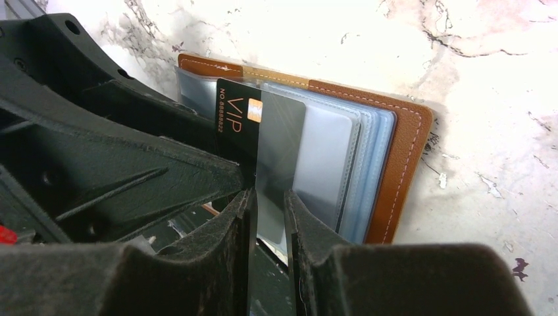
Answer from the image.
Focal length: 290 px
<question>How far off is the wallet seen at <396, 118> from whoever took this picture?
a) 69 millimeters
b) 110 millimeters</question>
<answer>b</answer>
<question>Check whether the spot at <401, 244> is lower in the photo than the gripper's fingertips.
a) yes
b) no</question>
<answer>a</answer>
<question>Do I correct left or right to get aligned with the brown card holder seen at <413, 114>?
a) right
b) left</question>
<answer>a</answer>
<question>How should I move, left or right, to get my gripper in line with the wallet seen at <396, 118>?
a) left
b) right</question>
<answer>b</answer>
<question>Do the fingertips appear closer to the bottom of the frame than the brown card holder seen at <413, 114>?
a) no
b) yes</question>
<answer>b</answer>
